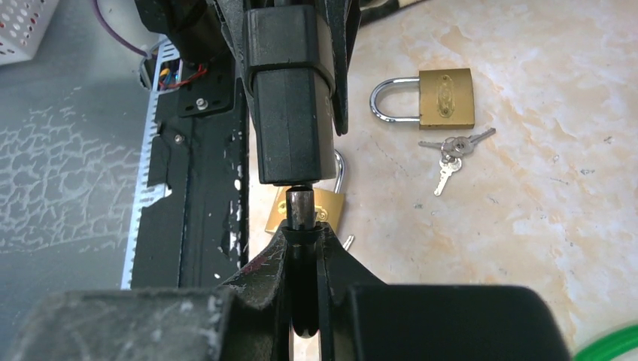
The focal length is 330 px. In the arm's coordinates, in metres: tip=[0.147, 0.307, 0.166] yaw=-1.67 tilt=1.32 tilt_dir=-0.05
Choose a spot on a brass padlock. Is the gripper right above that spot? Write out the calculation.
Brass padlock: at (446, 88)
Where the gripper would land: (310, 227)
Error right in the image ≈ 0.109 m
Error up in the image ≈ 0.176 m
Image right, in the arm's axes = (cos(yaw), sin(yaw)) = (cos(-1.67), sin(-1.67)) = (-0.099, -0.995)
Image up, in the arm's axes = (-sin(yaw), cos(yaw)) = (0.995, -0.099)
Move = error right × image right + error up × image up = 0.109 × (-0.099, -0.995) + 0.176 × (0.995, -0.099) = (0.164, -0.126) m
Target = tip + move = (0.147, 0.307) + (0.164, -0.126) = (0.311, 0.181) m
Distance to move = √(0.164² + (-0.126)²) = 0.207 m
Lined up (within 0.02 m)? 0.207 ≥ 0.02, so no
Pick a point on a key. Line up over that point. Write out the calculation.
Key: at (451, 167)
Where the gripper would land: (310, 227)
Error right in the image ≈ 0.103 m
Error up in the image ≈ 0.097 m
Image right, in the arm's axes = (cos(yaw), sin(yaw)) = (cos(-1.67), sin(-1.67)) = (-0.099, -0.995)
Image up, in the arm's axes = (-sin(yaw), cos(yaw)) = (0.995, -0.099)
Move = error right × image right + error up × image up = 0.103 × (-0.099, -0.995) + 0.097 × (0.995, -0.099) = (0.086, -0.112) m
Target = tip + move = (0.147, 0.307) + (0.086, -0.112) = (0.233, 0.195) m
Distance to move = √(0.086² + (-0.112)²) = 0.141 m
Already lined up (within 0.02 m)? 0.141 ≥ 0.02, so no
